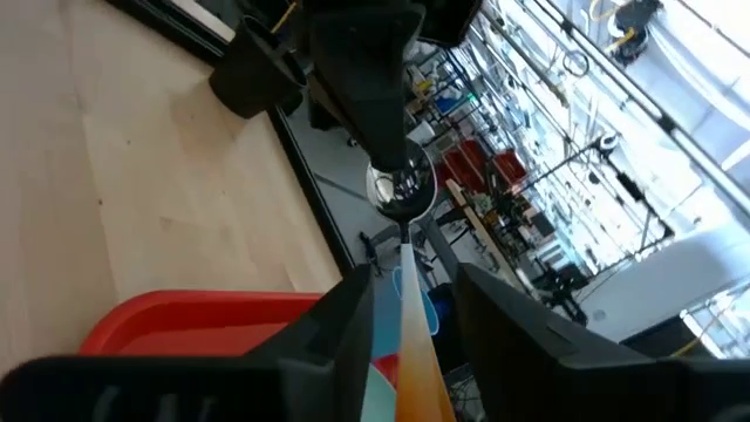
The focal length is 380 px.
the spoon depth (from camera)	6.8 inches
